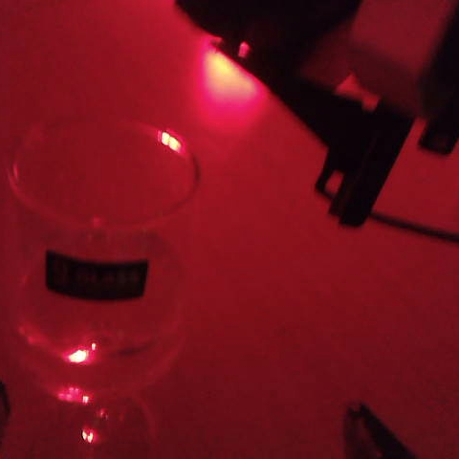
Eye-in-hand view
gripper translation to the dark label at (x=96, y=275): Left by 0.03 m, then up by 0.01 m, then forward by 0.04 m
